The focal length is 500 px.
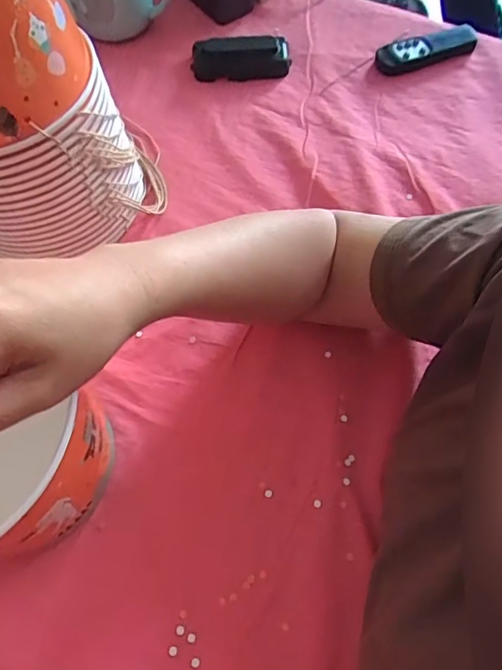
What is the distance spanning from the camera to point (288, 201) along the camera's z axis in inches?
19.21

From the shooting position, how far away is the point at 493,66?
0.561 m

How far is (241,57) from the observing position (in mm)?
551

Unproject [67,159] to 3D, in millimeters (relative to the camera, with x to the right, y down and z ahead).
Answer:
(-135, -129, 367)

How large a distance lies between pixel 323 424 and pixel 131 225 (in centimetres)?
26.0

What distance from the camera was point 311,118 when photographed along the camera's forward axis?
53.4 cm

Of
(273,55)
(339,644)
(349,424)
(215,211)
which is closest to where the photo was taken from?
(339,644)

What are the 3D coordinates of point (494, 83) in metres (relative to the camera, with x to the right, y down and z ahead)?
(0.272, -0.281, 0.554)

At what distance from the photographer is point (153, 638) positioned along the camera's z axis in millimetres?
342

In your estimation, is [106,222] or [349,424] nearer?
[349,424]

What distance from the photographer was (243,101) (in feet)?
1.797

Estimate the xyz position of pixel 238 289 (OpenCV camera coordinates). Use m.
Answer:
(-0.008, -0.028, 0.314)

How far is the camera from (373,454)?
37.9 cm

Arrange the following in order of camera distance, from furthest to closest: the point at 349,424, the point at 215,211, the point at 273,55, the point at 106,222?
the point at 273,55
the point at 215,211
the point at 106,222
the point at 349,424

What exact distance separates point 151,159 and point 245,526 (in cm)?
36.3

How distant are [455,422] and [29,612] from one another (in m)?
0.310

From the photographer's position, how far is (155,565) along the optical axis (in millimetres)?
357

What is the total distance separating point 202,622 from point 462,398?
0.225 metres

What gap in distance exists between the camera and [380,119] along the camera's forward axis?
531mm

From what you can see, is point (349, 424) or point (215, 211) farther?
point (215, 211)

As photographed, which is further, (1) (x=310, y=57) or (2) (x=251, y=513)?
(1) (x=310, y=57)

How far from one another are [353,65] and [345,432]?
0.427m

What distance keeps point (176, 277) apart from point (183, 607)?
0.758ft
